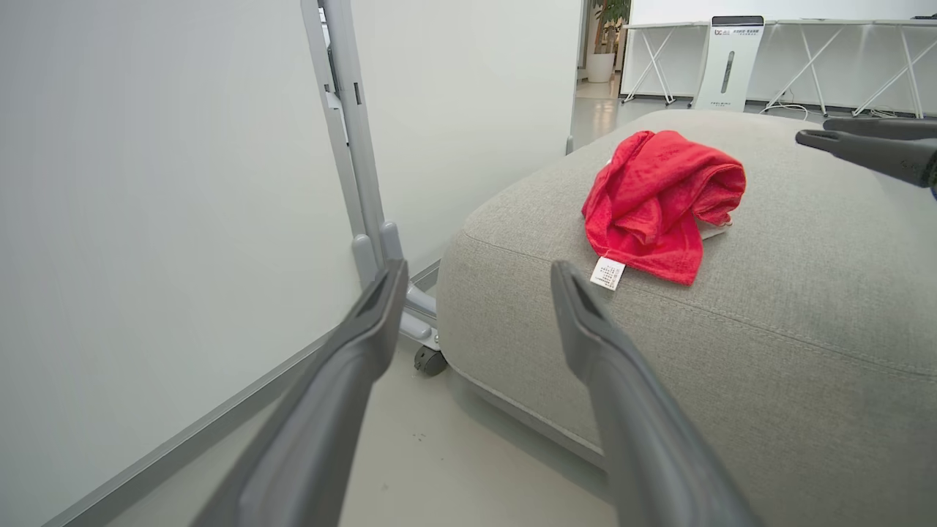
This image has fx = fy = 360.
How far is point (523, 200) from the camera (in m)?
0.478
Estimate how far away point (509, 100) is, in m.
0.930
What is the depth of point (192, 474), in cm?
49.3
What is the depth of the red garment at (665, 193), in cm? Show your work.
True size ~ 13.7 cm
Edges: (634, 267), (688, 141)
Size in the image = sqrt((688 - 634)**2 + (267 - 141)**2) = 137 px
Depth = focal length * true size / size in the image = 360 * 13.7 / 137 = 36.0 cm
